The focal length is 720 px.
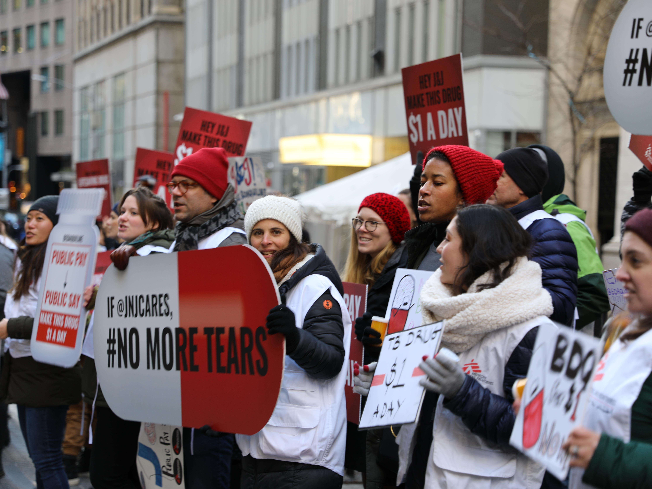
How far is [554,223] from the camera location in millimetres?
3387

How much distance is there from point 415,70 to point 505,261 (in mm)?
2897

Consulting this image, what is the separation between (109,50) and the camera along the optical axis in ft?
166

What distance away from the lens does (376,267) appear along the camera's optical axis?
4813 millimetres

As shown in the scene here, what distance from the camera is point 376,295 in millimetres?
3918

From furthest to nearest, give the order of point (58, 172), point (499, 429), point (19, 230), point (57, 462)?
point (58, 172)
point (19, 230)
point (57, 462)
point (499, 429)

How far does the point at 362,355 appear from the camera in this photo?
395cm

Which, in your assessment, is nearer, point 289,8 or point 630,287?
point 630,287

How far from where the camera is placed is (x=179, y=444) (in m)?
3.70

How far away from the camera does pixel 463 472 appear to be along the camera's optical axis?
2.47 m

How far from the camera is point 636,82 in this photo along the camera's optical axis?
9.81 feet

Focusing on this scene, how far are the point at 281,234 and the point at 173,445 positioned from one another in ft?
4.18

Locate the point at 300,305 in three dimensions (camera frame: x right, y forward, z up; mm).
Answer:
(-112, 3162, -270)

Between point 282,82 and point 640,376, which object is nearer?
point 640,376

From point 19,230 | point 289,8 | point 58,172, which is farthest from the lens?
point 58,172

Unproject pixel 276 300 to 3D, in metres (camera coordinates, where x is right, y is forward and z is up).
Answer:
(-0.20, 2.88, -0.22)

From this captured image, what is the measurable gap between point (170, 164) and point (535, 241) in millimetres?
6531

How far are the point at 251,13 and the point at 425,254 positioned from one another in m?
32.9

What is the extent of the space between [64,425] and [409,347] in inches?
122

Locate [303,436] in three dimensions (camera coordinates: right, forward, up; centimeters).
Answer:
(-10, 302, -81)

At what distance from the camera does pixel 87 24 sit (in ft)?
182

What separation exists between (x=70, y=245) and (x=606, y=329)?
128 inches

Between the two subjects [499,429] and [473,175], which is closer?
[499,429]
